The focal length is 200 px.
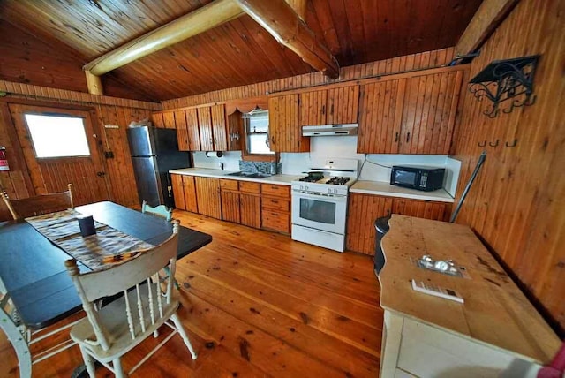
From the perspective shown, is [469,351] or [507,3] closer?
[469,351]

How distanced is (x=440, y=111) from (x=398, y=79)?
57 cm

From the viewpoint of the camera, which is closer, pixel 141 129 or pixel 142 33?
pixel 142 33

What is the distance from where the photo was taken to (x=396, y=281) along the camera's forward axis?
3.10ft

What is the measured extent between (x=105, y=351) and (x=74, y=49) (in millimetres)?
4789

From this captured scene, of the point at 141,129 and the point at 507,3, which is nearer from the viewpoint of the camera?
the point at 507,3

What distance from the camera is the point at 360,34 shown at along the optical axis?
7.16 feet

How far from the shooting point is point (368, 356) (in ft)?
4.60

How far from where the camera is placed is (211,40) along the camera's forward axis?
2734 mm

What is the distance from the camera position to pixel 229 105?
3598mm

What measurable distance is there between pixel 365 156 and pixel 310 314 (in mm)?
2162

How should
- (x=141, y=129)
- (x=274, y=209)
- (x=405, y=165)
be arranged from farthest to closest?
(x=141, y=129), (x=274, y=209), (x=405, y=165)

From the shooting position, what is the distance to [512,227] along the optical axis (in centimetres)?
105

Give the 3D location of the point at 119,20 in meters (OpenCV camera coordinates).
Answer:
(-2.16, -2.23, 2.65)

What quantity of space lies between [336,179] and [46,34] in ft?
16.6

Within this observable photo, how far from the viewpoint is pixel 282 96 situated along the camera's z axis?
3002mm

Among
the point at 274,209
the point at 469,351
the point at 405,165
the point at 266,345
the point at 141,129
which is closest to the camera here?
the point at 469,351

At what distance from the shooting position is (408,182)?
94.0 inches

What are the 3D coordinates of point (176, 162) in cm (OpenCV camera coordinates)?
(-240, -59, 450)

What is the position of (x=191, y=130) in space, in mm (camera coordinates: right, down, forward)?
(-1917, -1232, 4188)

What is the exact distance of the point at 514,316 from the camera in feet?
2.45

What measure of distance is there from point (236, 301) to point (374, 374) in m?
1.21

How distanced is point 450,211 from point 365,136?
1.22m
